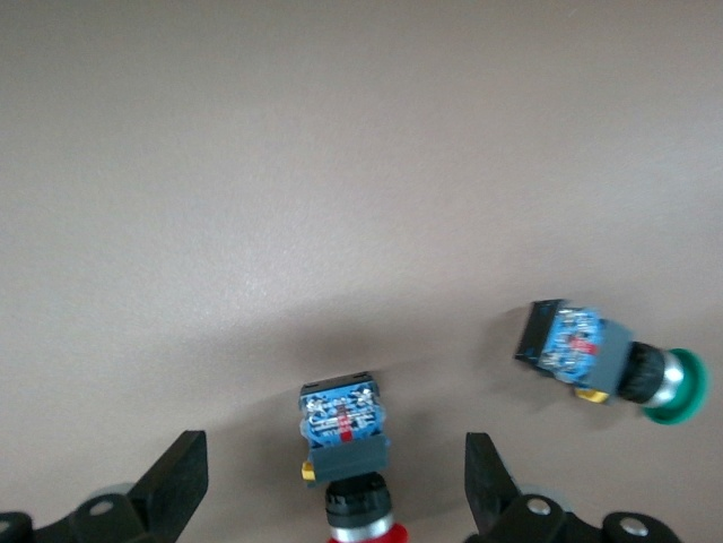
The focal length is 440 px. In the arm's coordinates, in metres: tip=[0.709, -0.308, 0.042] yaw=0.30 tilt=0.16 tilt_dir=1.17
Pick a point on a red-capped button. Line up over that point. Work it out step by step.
Red-capped button: at (345, 446)
Going straight down, the gripper lands at: (335, 422)
Offset right in the image ~ 0.003 m
Offset up in the image ~ -0.009 m
Image right, in the arm's axes = (cos(yaw), sin(yaw)) = (cos(0.30), sin(0.30)) = (0.955, 0.296)
Image up, in the arm's axes = (-sin(yaw), cos(yaw)) = (-0.296, 0.955)
Move = offset right * image right + offset up * image up = 0.003 * (0.955, 0.296) + (-0.009) * (-0.296, 0.955) = (0.006, -0.008) m
New position = tip + move = (0.709, -0.308) + (0.006, -0.008) = (0.715, -0.316) m
Length of the move = sqrt(0.006**2 + (-0.008)**2) = 0.010 m
Already lined up (within 0.02 m)? 0.010 < 0.02, so yes
